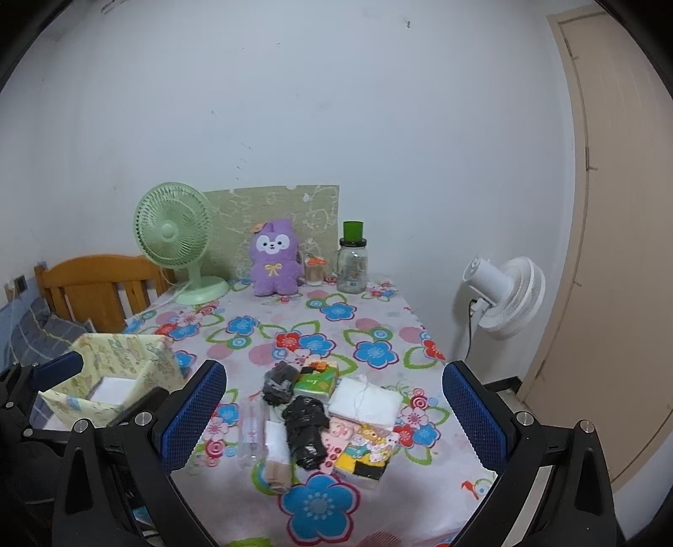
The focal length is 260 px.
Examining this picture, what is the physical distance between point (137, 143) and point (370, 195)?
80.1cm

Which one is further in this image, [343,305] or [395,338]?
[343,305]

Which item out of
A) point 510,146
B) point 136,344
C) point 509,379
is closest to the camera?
point 136,344

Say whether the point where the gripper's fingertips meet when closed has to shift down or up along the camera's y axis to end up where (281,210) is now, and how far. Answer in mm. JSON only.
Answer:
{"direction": "up", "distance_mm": 267}

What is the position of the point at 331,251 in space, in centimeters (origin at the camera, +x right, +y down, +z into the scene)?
(-0.8, -11.2, 79.0)

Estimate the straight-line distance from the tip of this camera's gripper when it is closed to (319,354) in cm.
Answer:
33.2

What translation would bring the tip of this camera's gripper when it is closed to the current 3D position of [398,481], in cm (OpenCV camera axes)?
(6.9, 17.7, 9.3)

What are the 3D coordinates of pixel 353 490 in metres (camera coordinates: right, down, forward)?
(0.020, 0.216, 0.215)

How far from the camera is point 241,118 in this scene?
603 mm

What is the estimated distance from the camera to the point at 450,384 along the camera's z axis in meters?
0.099

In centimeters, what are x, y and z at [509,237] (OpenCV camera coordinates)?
(66.5, -19.2, 81.2)

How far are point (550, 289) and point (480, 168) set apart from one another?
702 millimetres

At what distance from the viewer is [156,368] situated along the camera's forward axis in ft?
0.872

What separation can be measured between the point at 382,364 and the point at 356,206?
489mm

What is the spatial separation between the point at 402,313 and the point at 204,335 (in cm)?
44.4

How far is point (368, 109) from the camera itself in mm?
624

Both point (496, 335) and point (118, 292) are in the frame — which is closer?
point (496, 335)

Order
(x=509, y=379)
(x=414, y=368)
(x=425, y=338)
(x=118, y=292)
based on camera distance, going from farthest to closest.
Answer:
(x=509, y=379)
(x=118, y=292)
(x=425, y=338)
(x=414, y=368)

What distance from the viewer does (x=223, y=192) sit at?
2.261 ft

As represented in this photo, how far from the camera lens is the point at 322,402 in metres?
0.320

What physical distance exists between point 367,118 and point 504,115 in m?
0.531

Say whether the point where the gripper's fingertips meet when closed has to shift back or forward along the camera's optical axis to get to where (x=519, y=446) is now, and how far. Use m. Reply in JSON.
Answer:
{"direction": "back", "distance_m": 0.079}

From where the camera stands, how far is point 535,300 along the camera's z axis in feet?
1.888

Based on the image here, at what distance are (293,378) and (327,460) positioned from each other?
12.6cm

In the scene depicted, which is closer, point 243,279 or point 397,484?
point 397,484

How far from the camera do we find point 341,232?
77.1 centimetres

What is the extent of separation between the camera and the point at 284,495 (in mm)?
207
